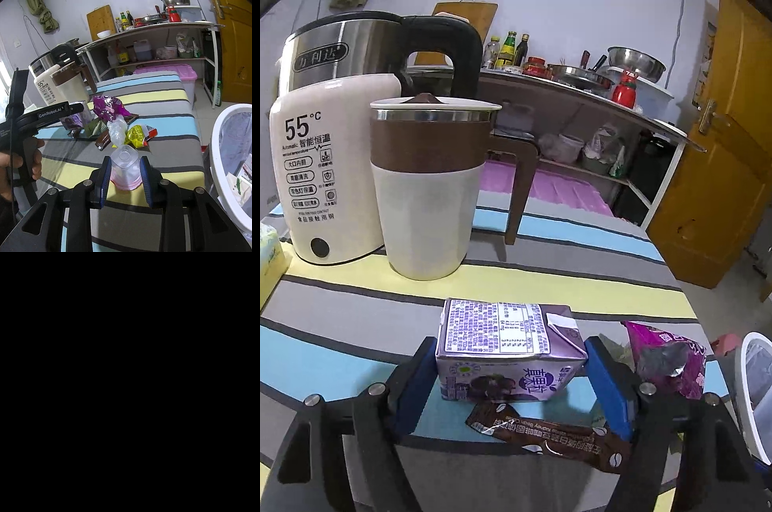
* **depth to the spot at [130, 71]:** 121 centimetres
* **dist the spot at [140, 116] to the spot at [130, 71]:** 113 centimetres
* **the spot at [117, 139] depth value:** 14 centimetres
